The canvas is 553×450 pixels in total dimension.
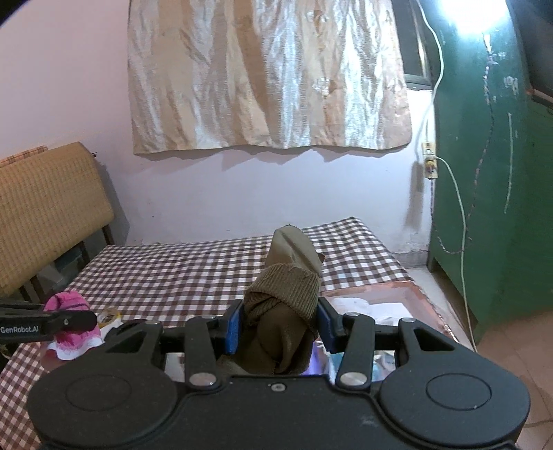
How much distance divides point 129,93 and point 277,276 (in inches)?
49.29

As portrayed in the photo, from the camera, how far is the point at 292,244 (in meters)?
0.14

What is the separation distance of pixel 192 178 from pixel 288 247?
1110mm

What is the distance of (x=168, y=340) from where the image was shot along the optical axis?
7.9cm

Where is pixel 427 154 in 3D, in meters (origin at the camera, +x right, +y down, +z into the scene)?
(0.632, -0.369, 0.921)

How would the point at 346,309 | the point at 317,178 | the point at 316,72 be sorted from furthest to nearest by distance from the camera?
the point at 317,178, the point at 316,72, the point at 346,309

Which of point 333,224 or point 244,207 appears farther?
point 244,207

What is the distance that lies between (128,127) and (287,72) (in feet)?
2.61

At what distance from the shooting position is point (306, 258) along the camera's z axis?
0.14 meters

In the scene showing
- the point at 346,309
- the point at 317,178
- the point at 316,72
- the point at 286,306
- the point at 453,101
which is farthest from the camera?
the point at 317,178

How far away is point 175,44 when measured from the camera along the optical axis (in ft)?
2.70

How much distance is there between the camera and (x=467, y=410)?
0.04m

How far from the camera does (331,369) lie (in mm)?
267

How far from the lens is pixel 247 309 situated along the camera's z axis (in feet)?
0.39

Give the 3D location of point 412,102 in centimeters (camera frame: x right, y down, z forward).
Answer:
(59.8, -62.0, 92.0)

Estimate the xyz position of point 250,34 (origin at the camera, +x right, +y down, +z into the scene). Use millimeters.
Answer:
(-121, -850, 799)

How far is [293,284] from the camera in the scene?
0.12 m

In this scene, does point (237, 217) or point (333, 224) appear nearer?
point (333, 224)

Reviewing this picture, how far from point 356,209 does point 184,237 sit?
86.2 centimetres

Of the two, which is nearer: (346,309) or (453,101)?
(346,309)

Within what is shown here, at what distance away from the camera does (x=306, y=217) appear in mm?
1183

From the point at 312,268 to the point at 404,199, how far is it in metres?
1.16

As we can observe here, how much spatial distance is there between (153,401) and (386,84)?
47.06 inches
